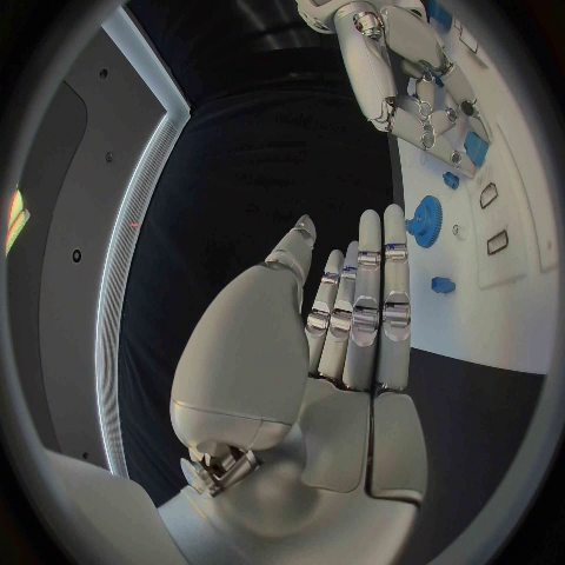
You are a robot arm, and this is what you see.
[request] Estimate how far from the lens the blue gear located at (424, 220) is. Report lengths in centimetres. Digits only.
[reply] 16.3
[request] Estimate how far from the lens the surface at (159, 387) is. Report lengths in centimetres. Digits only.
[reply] 75.3
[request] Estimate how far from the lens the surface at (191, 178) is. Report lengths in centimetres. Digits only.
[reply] 90.5
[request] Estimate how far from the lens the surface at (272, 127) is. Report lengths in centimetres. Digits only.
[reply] 77.2
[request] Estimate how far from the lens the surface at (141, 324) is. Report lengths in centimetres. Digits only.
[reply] 87.0
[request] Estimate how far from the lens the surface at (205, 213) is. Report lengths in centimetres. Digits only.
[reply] 80.9
